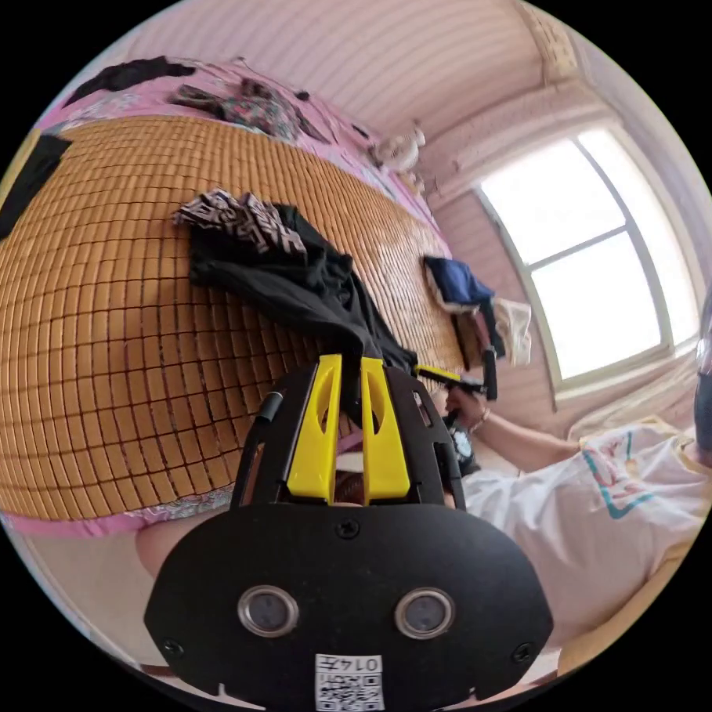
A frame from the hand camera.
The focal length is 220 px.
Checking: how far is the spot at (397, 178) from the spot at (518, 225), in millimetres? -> 1186 millimetres
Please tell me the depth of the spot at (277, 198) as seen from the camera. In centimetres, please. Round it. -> 39 centimetres
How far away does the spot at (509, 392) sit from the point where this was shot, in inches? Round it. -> 59 inches
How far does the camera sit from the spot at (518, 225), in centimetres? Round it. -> 138 centimetres
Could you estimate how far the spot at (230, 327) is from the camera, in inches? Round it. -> 10 inches
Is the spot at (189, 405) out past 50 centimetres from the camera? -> nope
